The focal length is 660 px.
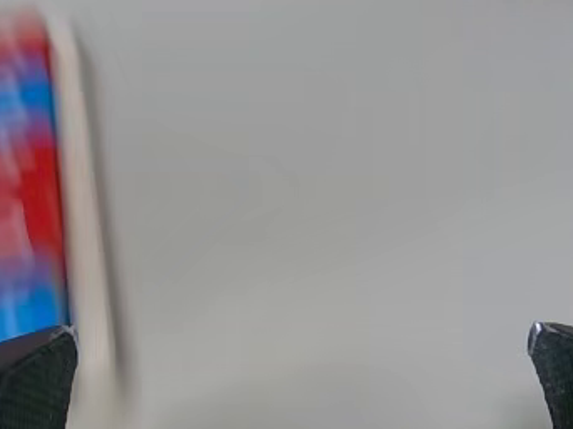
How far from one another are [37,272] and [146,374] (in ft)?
0.144

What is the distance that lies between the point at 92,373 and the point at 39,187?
0.212 feet

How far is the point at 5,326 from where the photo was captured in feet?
0.505

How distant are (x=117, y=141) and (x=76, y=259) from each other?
47mm

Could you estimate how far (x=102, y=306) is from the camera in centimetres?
15.8

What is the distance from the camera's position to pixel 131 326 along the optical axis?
0.504 ft

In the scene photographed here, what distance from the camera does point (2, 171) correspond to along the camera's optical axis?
0.189 metres

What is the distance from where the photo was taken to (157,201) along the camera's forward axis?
7.17 inches

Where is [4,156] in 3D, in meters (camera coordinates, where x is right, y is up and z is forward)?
(-0.084, 0.018, 0.193)

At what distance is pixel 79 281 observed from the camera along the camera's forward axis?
16.3 cm

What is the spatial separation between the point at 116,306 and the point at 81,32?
0.427 feet

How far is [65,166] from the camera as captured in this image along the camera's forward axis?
194 mm

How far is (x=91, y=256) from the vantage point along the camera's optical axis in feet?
0.555

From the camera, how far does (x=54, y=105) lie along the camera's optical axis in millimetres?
212

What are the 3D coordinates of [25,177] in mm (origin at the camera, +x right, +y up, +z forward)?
(-75, 11, 187)

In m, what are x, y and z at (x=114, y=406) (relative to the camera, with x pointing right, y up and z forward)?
(-0.038, -0.042, 0.139)
